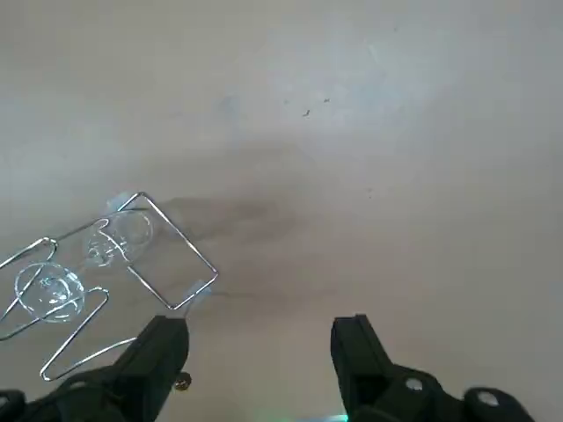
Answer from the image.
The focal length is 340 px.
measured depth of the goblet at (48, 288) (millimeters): 623
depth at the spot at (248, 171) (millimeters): 560
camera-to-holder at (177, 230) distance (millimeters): 587
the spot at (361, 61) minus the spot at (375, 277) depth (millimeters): -92
